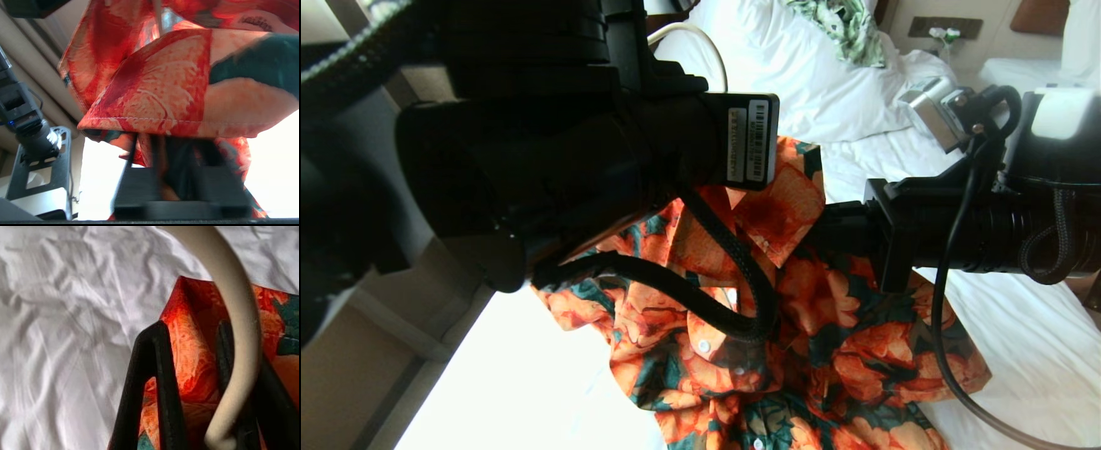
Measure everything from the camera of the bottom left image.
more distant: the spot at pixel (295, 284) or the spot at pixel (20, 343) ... The spot at pixel (295, 284).
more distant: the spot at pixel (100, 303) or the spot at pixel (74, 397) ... The spot at pixel (100, 303).
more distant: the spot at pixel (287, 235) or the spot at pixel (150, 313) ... The spot at pixel (287, 235).
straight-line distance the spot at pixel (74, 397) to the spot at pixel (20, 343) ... 9.9 centimetres.
